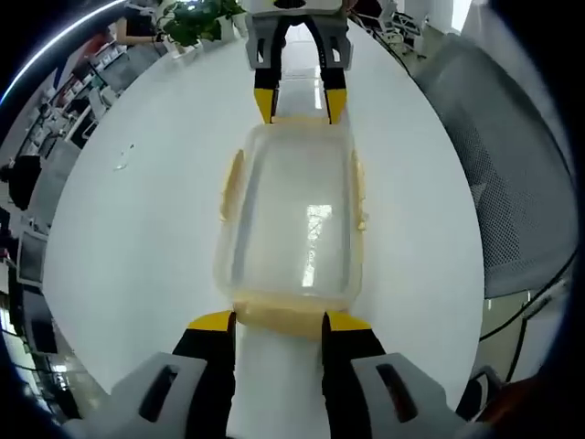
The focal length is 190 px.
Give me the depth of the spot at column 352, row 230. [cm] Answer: ~17.2 centimetres
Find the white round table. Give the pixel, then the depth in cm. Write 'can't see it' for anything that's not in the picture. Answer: column 146, row 256, 20.0 centimetres
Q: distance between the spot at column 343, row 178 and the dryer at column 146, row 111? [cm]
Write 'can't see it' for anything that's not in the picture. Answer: can't see it
